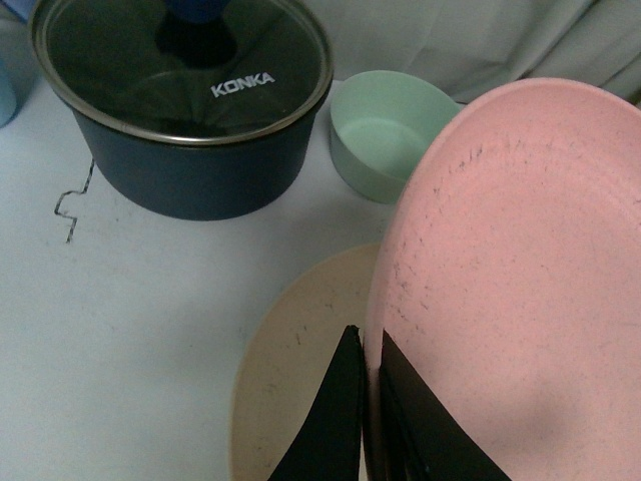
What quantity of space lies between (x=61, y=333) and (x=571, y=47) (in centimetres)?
43.1

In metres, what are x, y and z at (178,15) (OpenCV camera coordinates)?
(-0.077, -0.126, 0.215)

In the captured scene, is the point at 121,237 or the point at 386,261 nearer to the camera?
the point at 386,261

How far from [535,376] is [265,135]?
6.55 inches

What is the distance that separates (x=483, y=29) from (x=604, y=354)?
0.28 meters

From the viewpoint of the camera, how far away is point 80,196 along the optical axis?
0.27 meters

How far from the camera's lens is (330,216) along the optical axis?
303 mm

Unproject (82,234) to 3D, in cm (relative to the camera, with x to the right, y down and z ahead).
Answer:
(-15.4, -0.7, 25.7)

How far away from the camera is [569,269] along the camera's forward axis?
153 mm

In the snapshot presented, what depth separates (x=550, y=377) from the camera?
0.14 meters

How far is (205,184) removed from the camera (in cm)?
23.5

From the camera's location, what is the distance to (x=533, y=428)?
0.13 m

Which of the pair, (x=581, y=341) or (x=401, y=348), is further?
(x=581, y=341)

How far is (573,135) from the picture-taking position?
0.521 feet

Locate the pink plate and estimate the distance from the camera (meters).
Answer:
[521, 282], 0.141 meters

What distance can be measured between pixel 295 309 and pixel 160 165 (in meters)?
0.11

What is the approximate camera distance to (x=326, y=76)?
0.25m

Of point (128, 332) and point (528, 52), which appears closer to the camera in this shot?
point (128, 332)
